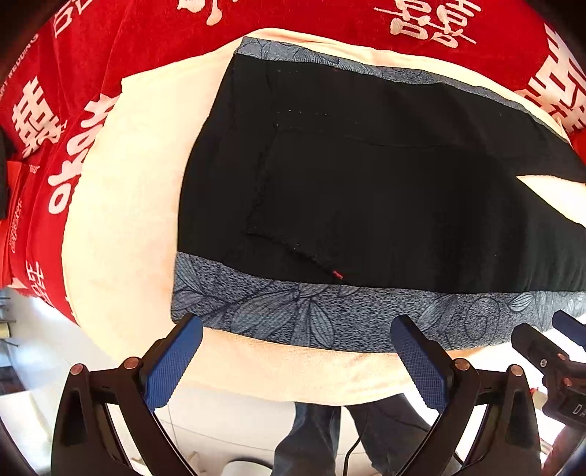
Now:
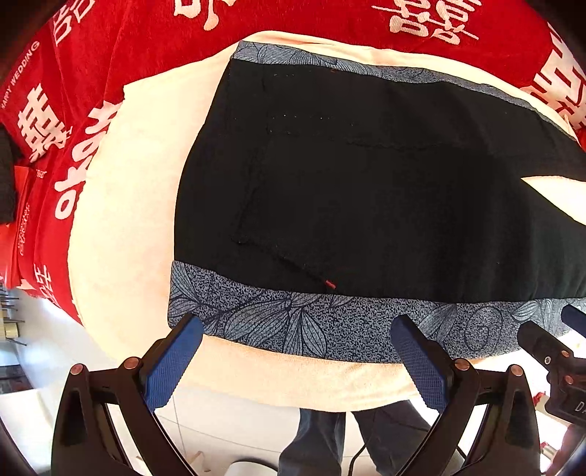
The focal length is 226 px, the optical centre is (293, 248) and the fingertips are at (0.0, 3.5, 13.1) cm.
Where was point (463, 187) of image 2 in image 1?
[461, 185]
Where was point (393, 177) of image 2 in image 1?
[396, 174]
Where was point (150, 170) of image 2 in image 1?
[150, 165]
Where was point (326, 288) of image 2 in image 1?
[333, 278]
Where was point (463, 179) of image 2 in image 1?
[461, 178]
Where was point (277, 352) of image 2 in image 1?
[284, 343]
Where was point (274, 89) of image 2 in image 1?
[278, 85]
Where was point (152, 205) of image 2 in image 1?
[153, 199]
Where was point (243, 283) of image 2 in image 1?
[251, 274]
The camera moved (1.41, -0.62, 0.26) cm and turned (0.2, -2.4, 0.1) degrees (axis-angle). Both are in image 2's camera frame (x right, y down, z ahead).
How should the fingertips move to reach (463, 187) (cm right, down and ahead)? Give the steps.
Same point in image 1: (461, 185)
Lens distortion: too large to triangulate
Estimated depth ≈ 17.3 cm
Right of the camera ≈ 16.9 cm
Down from the camera ≈ -6.1 cm
From the fingertips = (right, down, depth) - fingertips = (16.9, -6.1, 17.3) - (0.0, 3.5, 13.1) = (16.9, -9.6, 4.2) cm
Between the fingers? no
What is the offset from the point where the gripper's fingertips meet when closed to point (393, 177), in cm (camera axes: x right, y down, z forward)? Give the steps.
Same point in image 1: (396, 174)
Lens distortion: too large to triangulate
Estimated depth ≈ 19.2 cm
Right of the camera ≈ 9.5 cm
Down from the camera ≈ -6.8 cm
From the fingertips = (right, down, depth) - fingertips = (9.5, -6.8, 19.2) - (0.0, 3.5, 13.1) = (9.5, -10.3, 6.1) cm
Between the fingers? no
